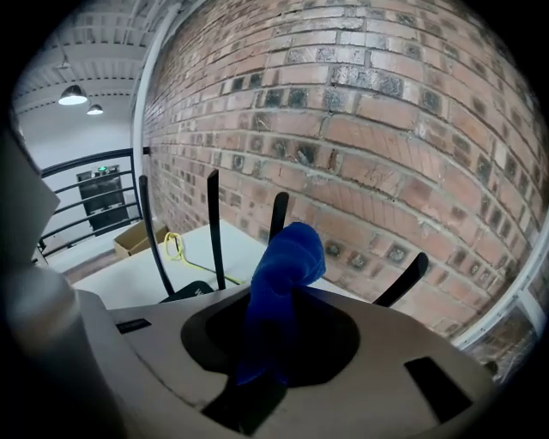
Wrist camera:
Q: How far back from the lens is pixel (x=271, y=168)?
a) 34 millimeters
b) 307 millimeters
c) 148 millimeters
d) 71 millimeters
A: b
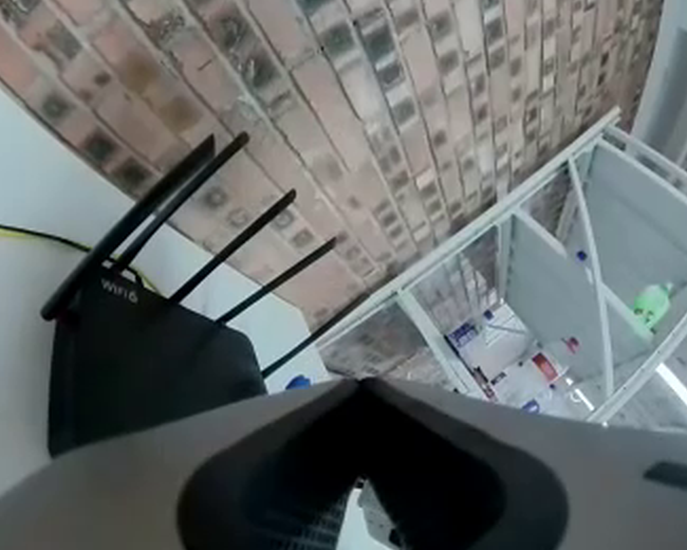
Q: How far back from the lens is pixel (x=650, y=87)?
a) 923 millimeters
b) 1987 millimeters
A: a
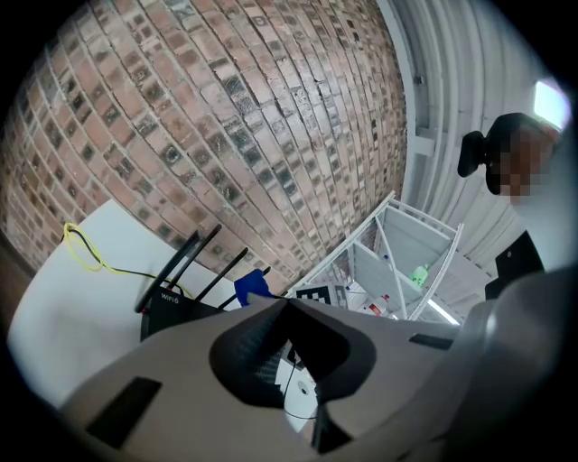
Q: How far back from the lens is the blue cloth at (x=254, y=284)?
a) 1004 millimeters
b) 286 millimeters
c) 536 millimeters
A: b
